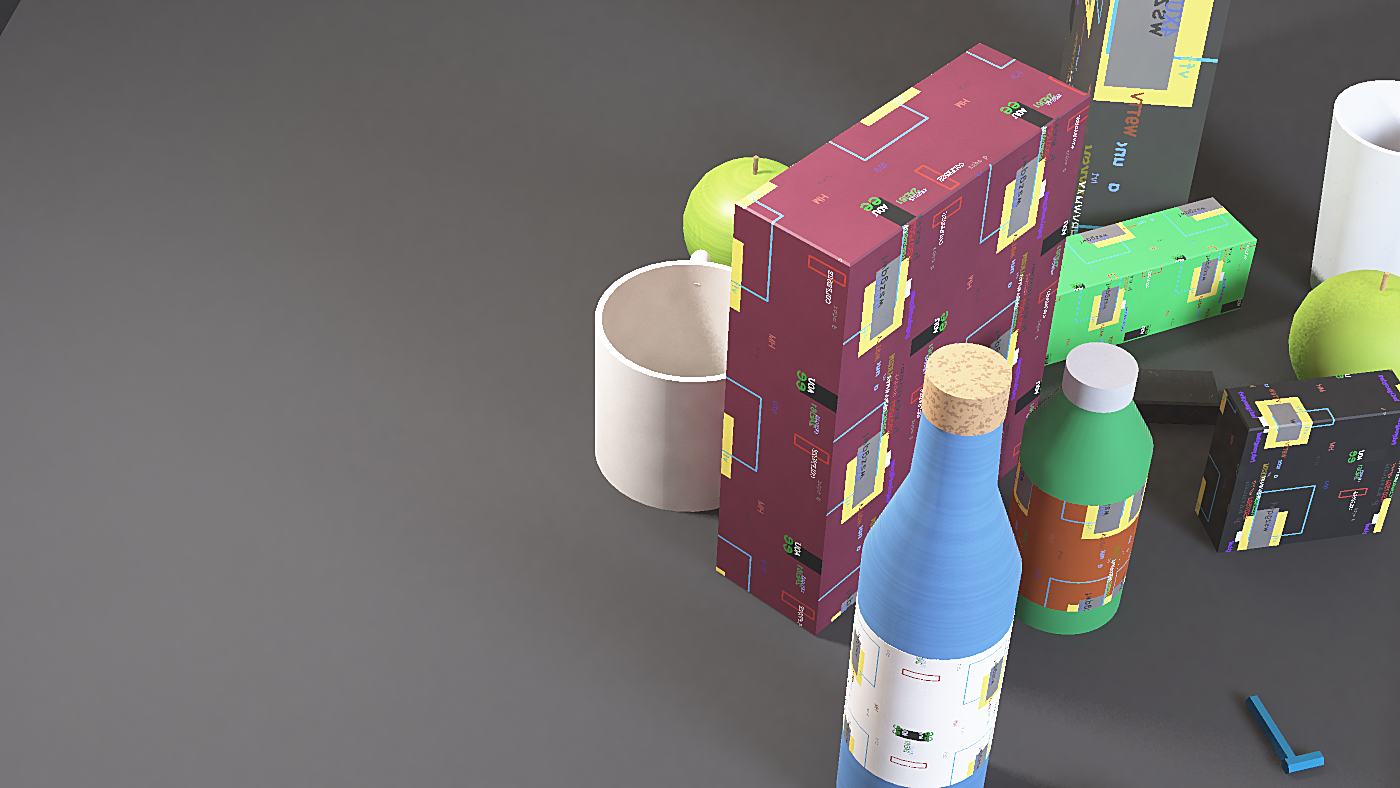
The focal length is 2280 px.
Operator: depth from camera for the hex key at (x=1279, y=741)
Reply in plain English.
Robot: Around 38.0 in.
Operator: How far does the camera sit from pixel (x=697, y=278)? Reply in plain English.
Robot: It's 42.6 in away.
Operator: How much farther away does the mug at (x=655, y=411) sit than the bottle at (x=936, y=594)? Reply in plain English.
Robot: The mug at (x=655, y=411) sits 7.9 in further back.
